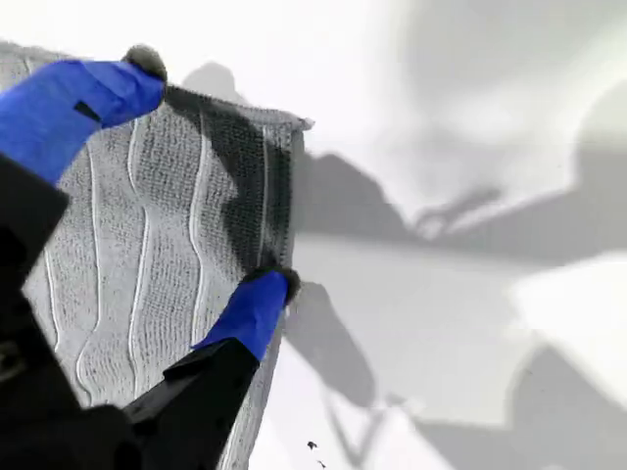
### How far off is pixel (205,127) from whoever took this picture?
The depth is 14.3 centimeters.

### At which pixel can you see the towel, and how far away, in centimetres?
(128,246), 16.8 centimeters

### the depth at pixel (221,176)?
It's roughly 14.6 centimeters from the lens.

